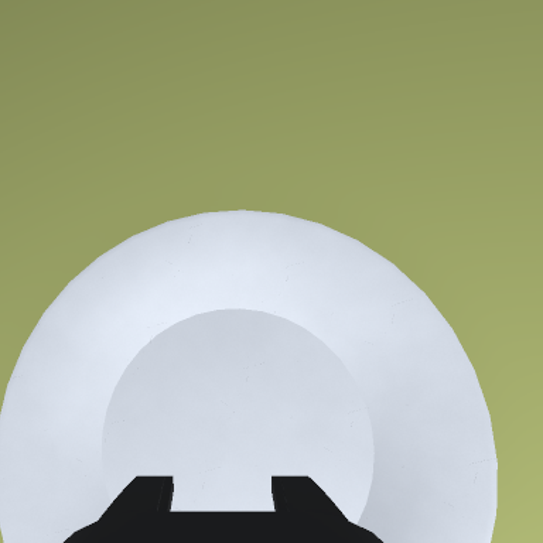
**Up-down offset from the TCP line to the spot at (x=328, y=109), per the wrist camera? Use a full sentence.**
To bring the jaws onto the spot at (x=328, y=109) vertically in the wrist view, the gripper should travel 12.3 cm up.

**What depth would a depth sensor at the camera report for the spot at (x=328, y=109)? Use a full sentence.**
Measured from the camera, the spot at (x=328, y=109) is 30.9 cm away.

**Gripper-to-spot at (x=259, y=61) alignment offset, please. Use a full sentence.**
Depth aside, aligning with the spot at (x=259, y=61) needs a move of 2.3 cm to the right and 15.4 cm up.

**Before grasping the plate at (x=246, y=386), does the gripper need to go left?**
no

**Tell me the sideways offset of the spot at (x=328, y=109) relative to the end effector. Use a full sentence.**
The side-to-side move that centers the gripper on the spot at (x=328, y=109) is 6.1 cm to the right.

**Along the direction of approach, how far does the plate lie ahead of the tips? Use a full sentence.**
The approach-axis offset between the TCP and the plate is 13.3 cm.

